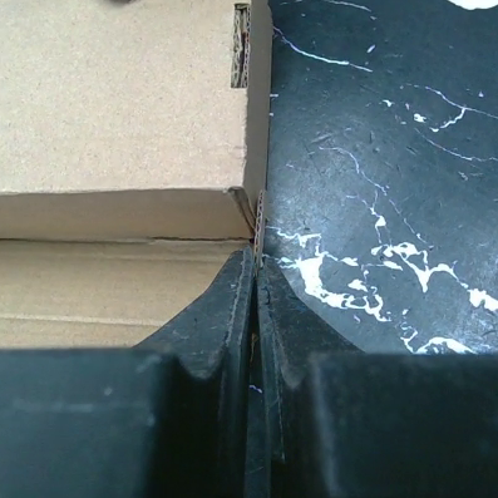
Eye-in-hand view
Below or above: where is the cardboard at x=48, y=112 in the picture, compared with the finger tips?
above
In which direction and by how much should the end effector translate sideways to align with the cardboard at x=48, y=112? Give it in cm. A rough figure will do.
left 6 cm
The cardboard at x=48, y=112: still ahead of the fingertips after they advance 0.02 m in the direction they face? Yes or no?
yes
